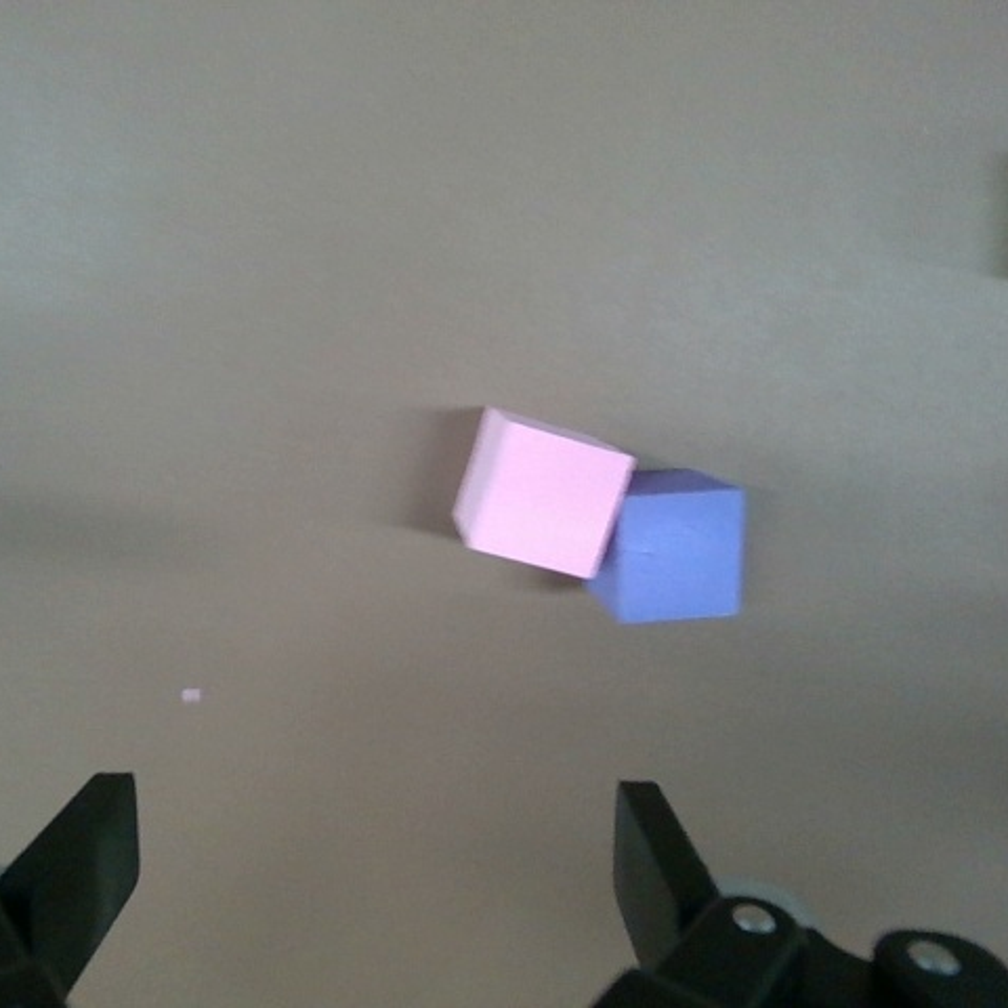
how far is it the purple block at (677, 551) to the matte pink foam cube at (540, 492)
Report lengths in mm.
Between the purple block at (677, 551) and the matte pink foam cube at (540, 492), the distance is 70 mm.
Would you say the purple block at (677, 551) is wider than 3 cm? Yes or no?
Yes
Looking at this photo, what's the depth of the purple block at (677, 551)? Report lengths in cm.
The range from the camera to the purple block at (677, 551) is 37.2 cm.
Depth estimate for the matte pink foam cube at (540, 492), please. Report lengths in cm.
The camera sees the matte pink foam cube at (540, 492) at a depth of 36.2 cm.
